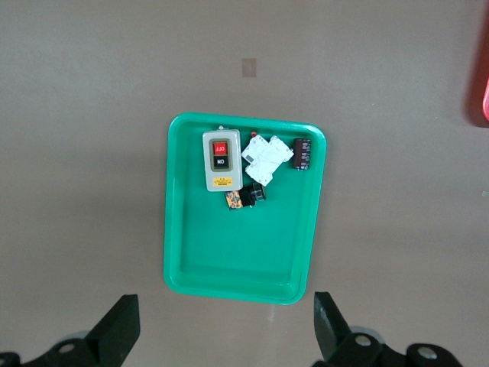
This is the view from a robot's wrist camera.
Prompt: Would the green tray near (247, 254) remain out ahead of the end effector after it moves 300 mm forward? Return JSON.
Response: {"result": true}

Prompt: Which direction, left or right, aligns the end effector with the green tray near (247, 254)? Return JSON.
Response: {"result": "right"}

